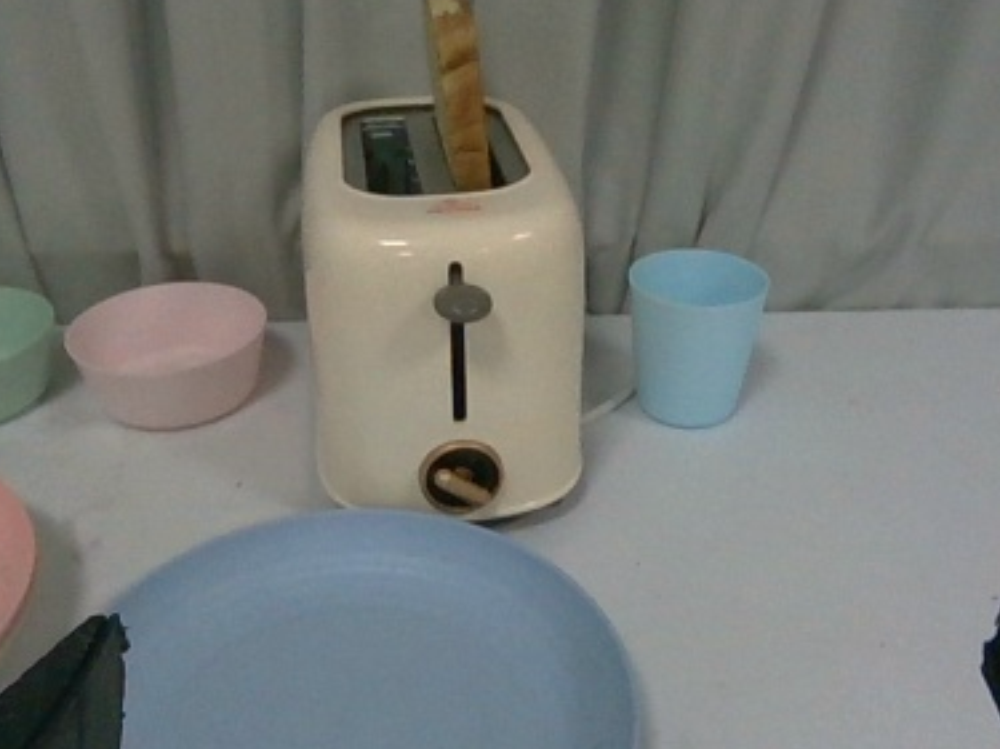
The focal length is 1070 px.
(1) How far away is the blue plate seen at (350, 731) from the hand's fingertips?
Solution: 13.2 inches
